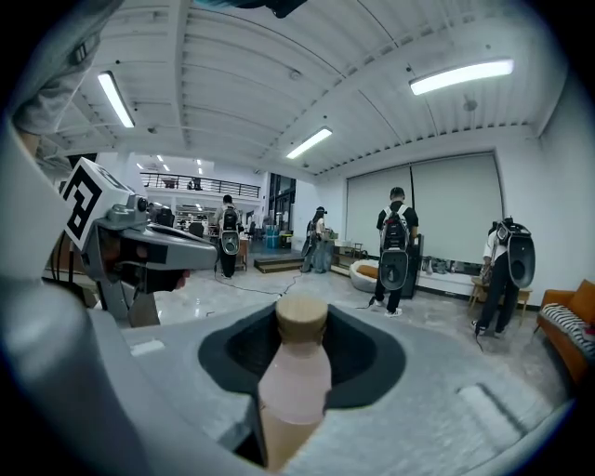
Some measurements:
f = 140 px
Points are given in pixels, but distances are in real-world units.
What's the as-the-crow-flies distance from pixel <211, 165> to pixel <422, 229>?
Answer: 10.9 m
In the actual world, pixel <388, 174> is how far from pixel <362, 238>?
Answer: 1.9 m
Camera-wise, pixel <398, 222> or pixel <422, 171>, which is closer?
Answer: pixel <398, 222>
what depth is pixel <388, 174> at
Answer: 3.1 m
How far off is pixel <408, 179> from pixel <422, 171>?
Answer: 0.4 m
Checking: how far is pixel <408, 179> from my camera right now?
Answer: 2.7 m
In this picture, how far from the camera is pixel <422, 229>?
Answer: 2.4 m
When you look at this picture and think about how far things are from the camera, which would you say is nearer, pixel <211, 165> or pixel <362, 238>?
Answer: pixel <362, 238>
